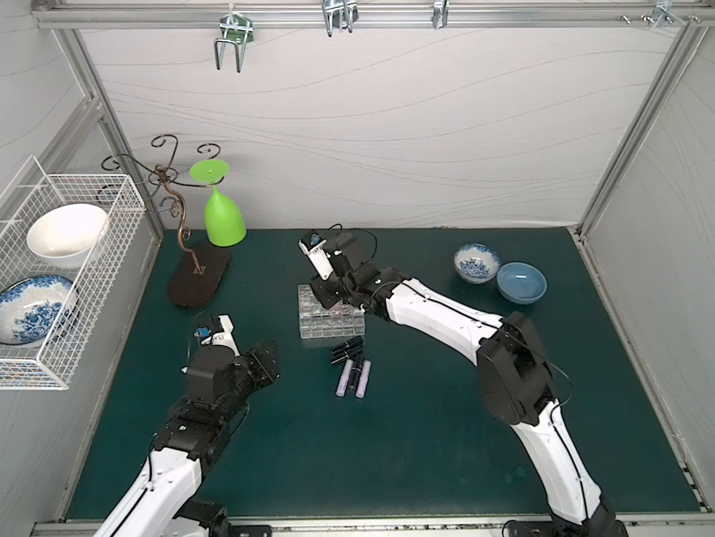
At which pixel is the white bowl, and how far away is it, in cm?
(76, 228), 73.6 cm
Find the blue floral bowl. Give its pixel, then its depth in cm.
(476, 264), 114.4 cm
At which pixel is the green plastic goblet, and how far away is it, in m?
(224, 226), 0.936 m
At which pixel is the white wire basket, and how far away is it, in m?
(16, 304), 0.646 m
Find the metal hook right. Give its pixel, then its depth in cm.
(663, 8), 78.8 cm
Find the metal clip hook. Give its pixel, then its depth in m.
(440, 14), 0.800 m
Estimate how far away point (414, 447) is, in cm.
86.3
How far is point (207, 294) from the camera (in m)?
1.081
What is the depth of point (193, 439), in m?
0.586
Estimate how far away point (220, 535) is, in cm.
66.1
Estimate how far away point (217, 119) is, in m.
1.008
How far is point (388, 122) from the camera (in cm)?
102.4
